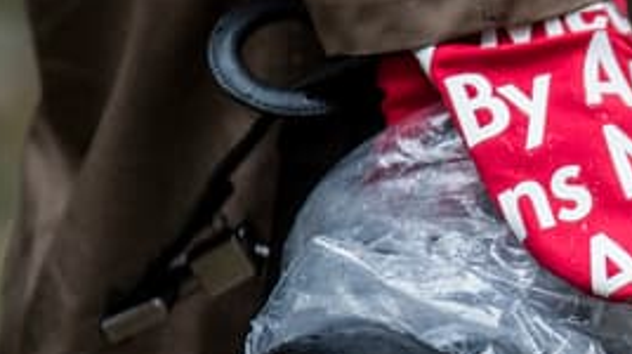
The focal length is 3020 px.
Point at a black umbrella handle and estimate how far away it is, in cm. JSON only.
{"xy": [258, 88], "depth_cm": 108.4}
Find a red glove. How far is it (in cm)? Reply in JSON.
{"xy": [588, 154], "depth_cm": 105.6}
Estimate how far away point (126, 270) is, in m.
1.19
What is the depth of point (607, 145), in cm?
105.8
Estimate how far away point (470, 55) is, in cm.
106.9
